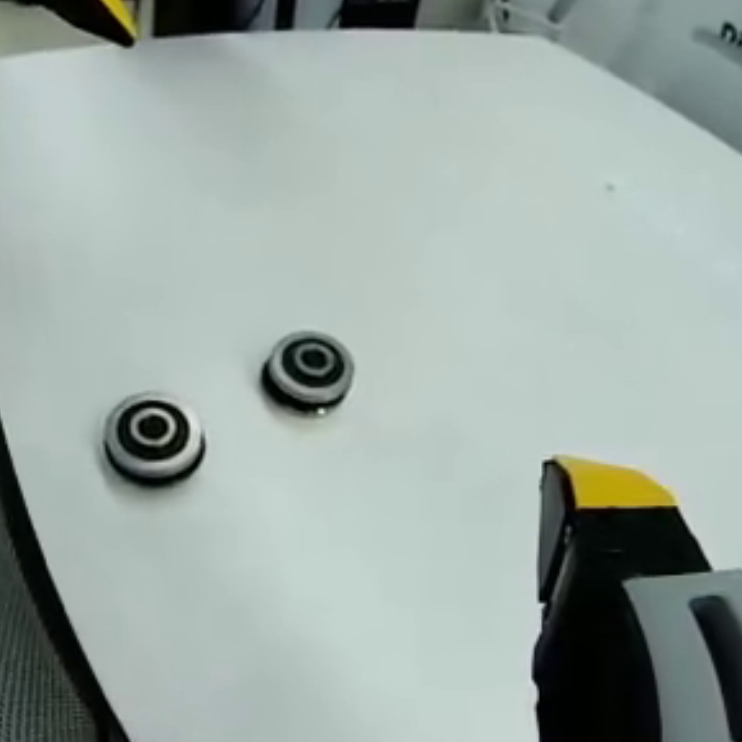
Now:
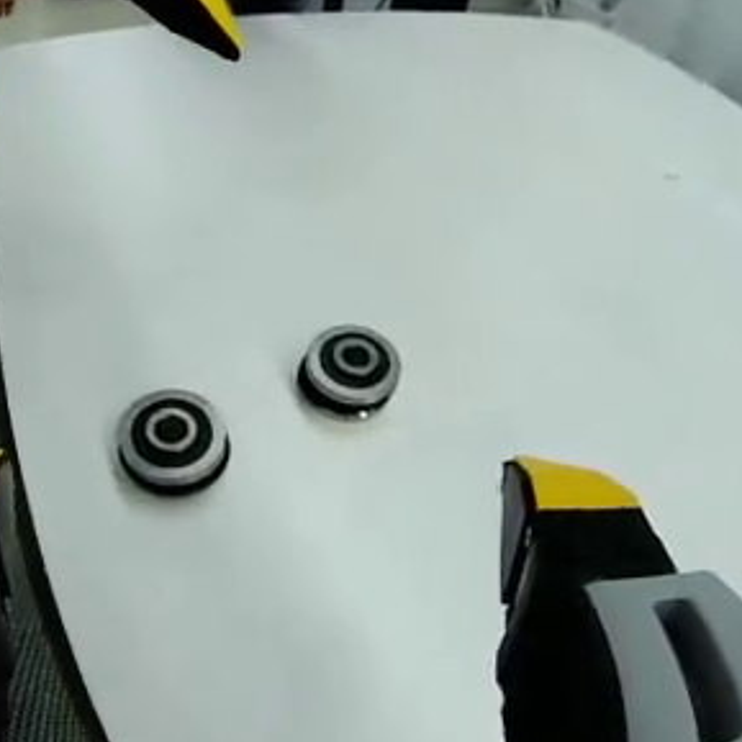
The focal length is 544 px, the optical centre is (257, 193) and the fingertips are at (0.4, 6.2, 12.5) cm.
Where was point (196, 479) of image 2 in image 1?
[176, 471]
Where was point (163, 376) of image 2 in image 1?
[140, 379]
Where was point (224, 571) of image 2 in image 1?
[206, 560]
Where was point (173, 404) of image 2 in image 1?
[154, 404]
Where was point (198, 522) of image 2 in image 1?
[180, 512]
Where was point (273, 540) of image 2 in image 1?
[247, 531]
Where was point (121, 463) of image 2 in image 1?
[108, 457]
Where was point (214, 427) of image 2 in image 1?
[191, 425]
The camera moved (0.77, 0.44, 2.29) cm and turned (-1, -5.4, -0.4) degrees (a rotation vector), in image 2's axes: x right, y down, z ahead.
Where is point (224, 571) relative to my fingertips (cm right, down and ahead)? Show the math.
In image 1: (206, 560)
Lens distortion: too large to triangulate
Depth by eye ≈ 15.9 cm
Right of the camera ≈ -1.2 cm
Down from the camera ≈ 13.4 cm
From the fingertips = (right, down, depth) - fingertips = (-1.2, 13.4, 15.9) - (0.4, 6.2, 12.5) = (-1.6, 7.2, 3.4) cm
Between the fingers? no
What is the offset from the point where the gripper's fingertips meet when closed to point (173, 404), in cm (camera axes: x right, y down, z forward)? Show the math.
In image 1: (154, 404)
Lens distortion: too large to triangulate
Depth by eye ≈ 19.8 cm
Right of the camera ≈ -3.3 cm
Down from the camera ≈ 8.2 cm
From the fingertips = (right, down, depth) - fingertips = (-3.3, 8.2, 19.8) - (0.4, 6.2, 12.5) = (-3.7, 2.0, 7.3) cm
Between the fingers? no
